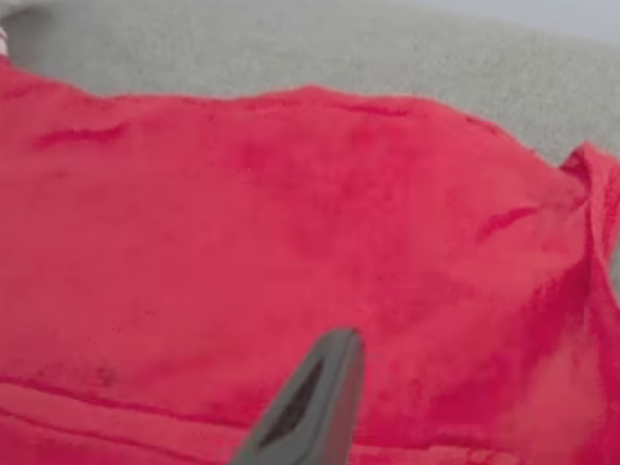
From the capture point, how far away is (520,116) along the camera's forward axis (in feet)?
0.87

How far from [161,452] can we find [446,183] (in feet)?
0.35

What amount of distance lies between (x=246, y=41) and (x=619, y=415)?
0.23 m

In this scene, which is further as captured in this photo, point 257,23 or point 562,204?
point 257,23

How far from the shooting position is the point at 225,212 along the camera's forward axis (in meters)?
0.24

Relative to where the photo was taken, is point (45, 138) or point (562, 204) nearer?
point (562, 204)

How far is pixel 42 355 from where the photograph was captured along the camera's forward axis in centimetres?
22.8

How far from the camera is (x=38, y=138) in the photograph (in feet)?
0.92

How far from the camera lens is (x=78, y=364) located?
0.22 m

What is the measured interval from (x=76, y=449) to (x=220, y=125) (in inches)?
4.54

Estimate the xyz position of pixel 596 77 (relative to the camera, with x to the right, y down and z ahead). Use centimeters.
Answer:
(11.6, -6.5, 27.7)

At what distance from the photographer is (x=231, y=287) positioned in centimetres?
22.9

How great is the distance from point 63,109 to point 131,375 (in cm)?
11.6

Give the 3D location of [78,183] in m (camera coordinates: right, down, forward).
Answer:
(-0.076, -0.017, 0.266)

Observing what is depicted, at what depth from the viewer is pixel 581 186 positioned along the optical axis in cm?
21.3

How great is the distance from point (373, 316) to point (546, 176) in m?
0.07

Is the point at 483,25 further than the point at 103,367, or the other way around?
the point at 483,25

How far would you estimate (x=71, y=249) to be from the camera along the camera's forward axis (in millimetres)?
249

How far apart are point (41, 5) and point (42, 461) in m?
0.24

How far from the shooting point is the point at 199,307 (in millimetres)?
227

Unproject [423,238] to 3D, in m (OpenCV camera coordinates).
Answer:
(0.034, 0.002, 0.213)
